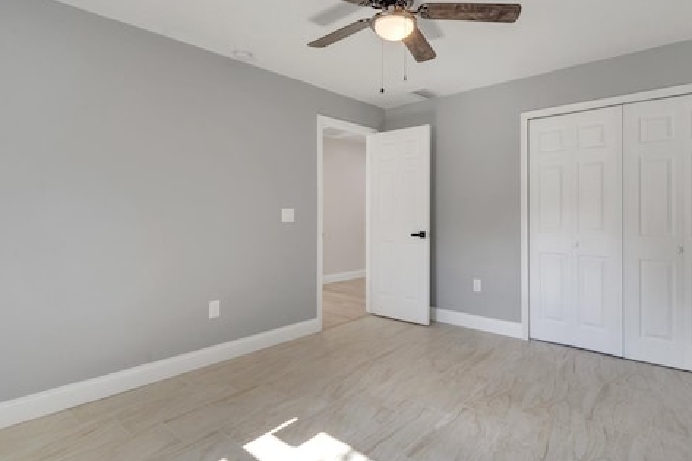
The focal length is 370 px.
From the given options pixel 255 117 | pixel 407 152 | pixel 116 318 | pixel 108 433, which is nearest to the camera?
pixel 108 433

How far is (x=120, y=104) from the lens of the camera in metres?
2.70

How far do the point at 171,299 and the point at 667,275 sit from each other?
376 centimetres

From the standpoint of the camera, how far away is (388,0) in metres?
1.80

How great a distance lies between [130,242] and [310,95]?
205 centimetres

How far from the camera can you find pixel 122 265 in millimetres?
2774

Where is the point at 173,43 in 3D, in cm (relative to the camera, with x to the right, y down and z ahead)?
(-126, -141, 289)

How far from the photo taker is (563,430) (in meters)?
2.01

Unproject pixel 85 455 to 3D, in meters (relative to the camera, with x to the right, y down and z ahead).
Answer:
(-1.27, 1.11, 2.14)

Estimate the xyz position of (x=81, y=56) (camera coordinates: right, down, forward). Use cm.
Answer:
(-165, -112, 254)

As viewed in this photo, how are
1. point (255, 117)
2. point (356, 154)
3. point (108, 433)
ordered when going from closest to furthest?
point (108, 433) → point (255, 117) → point (356, 154)

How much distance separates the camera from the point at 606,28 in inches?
90.5

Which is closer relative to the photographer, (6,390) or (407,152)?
(6,390)

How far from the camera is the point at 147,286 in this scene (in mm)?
2887

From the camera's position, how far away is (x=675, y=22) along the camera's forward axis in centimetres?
217

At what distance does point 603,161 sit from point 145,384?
3.89 metres

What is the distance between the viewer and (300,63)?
3232 millimetres

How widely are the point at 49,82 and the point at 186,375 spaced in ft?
7.00

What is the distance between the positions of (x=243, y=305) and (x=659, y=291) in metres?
3.37

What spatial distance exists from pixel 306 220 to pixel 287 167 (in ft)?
1.82

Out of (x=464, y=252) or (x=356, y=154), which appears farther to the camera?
(x=356, y=154)

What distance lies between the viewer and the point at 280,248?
3.62 metres
